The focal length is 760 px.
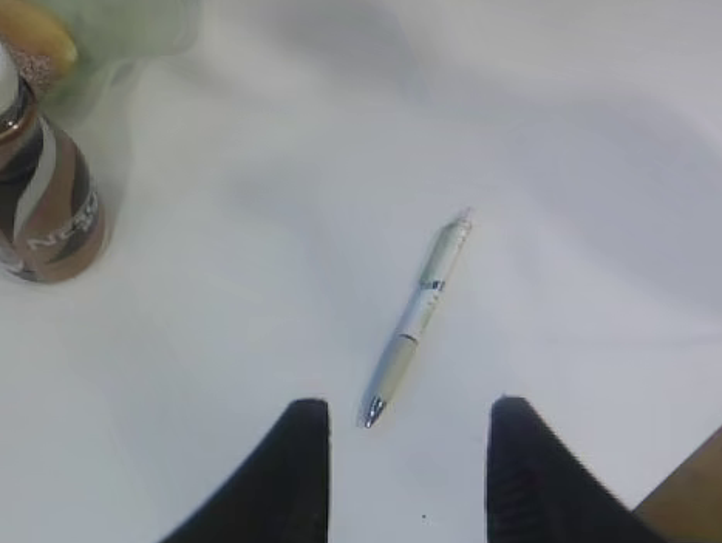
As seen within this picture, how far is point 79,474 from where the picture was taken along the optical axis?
1.275 ft

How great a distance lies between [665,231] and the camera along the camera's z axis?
1.622 feet

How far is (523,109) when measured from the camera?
1.664 feet

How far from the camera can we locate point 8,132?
0.297 meters

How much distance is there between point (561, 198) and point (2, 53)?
0.335 metres

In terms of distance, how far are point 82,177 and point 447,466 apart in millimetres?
240

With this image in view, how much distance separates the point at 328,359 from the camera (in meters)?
0.428

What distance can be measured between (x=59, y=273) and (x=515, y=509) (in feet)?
1.152

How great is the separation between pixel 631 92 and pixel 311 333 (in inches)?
11.34

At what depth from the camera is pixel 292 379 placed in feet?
1.382

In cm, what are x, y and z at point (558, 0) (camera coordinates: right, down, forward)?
(14.4, -19.6, 54.4)

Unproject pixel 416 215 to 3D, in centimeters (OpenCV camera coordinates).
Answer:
(3.4, -3.4, 46.7)

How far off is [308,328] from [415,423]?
0.080 metres

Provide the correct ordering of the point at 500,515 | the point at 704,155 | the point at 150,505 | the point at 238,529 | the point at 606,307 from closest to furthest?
the point at 238,529, the point at 500,515, the point at 150,505, the point at 606,307, the point at 704,155

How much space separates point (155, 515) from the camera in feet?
1.273

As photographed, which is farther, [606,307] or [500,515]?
[606,307]

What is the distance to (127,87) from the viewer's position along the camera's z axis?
46.2cm

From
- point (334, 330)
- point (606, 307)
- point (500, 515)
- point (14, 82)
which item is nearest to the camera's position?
point (500, 515)

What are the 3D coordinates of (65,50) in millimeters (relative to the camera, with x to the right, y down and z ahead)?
(-160, -120, 422)

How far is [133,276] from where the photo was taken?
0.425 meters

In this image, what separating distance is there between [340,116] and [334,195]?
5.6cm

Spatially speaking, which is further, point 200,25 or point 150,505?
point 200,25

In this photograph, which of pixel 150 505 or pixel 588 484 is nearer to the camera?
pixel 588 484
